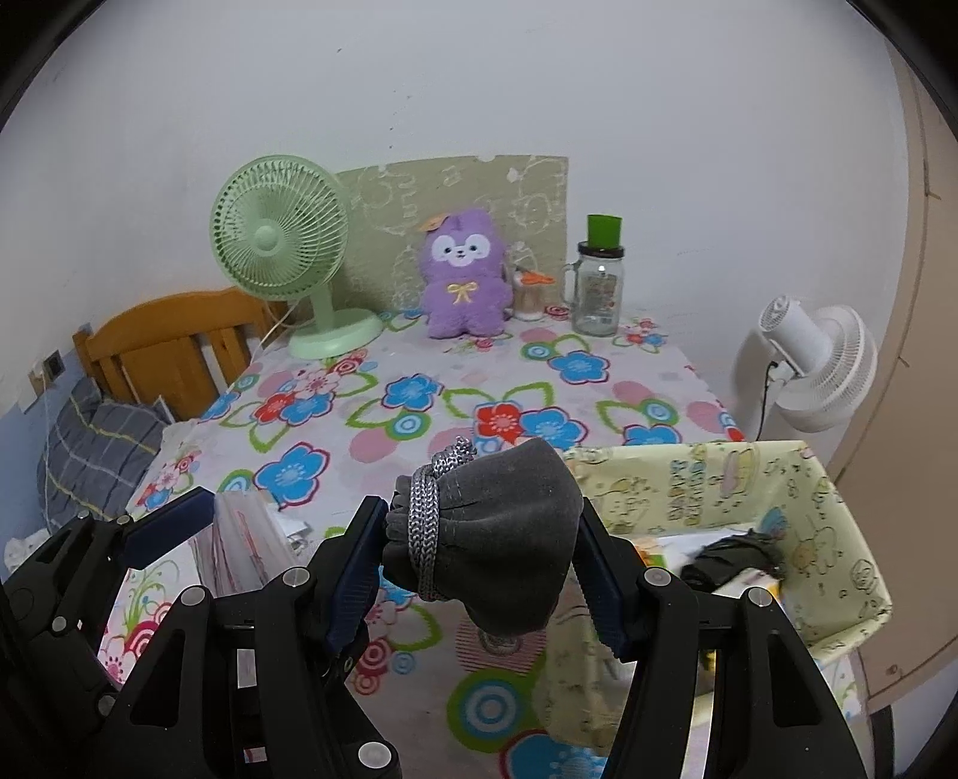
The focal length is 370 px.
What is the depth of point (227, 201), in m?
0.359
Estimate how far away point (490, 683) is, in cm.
18.2
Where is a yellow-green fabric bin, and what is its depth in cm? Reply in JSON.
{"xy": [689, 486], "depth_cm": 21.0}
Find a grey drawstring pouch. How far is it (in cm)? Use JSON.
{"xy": [515, 540], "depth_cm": 8.9}
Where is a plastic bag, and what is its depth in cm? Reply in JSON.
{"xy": [240, 546], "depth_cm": 13.1}
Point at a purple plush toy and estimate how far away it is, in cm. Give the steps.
Location: (464, 276)
Opposite edges: (423, 275), (504, 272)
Size in pixels = sqrt((504 - 423)^2 + (275 - 272)^2) = 81 px
Physical size: about 12.8 cm
Distance from the camera = focal length * physical size / size in pixels = 370 * 12.8 / 81 = 58.5 cm
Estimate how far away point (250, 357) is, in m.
0.751
